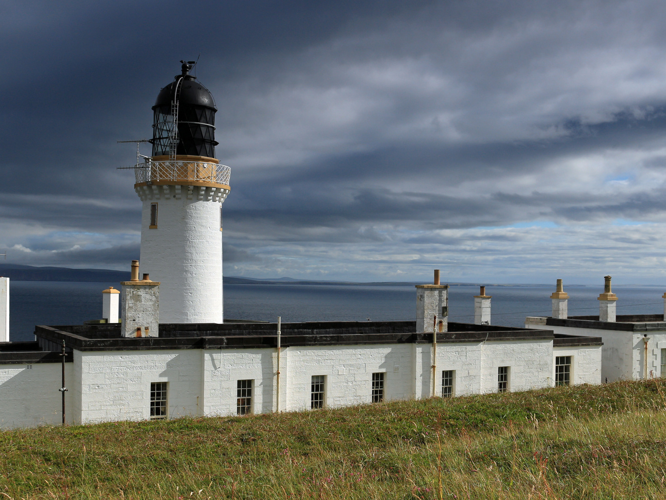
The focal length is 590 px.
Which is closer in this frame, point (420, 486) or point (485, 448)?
point (420, 486)

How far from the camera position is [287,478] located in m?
9.14

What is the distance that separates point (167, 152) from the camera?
108 feet

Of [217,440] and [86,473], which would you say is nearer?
[86,473]

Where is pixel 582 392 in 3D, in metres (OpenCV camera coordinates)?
(8.62, 4.92, 20.26)

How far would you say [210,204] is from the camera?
109ft

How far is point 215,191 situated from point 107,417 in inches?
623

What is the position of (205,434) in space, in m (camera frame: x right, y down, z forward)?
(-3.43, 4.96, 15.89)

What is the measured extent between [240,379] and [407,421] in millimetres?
7662

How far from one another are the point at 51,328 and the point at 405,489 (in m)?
21.1

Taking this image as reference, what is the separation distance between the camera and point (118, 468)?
12245mm

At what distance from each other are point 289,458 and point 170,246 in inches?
887

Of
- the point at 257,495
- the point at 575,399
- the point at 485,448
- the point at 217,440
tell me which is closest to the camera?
the point at 257,495

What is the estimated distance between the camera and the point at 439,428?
50.1ft

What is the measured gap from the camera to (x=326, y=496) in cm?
767

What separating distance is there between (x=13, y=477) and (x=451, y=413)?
11.4m

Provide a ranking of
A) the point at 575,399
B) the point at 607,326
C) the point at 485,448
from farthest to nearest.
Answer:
the point at 607,326
the point at 575,399
the point at 485,448

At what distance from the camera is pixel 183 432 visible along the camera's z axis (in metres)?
16.4

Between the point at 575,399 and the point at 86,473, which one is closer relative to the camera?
the point at 86,473

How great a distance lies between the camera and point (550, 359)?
26647 mm

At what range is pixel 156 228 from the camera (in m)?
32.6

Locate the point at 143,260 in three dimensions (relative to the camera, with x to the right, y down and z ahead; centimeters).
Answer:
(-1060, 58, 3294)

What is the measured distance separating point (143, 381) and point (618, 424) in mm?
15225
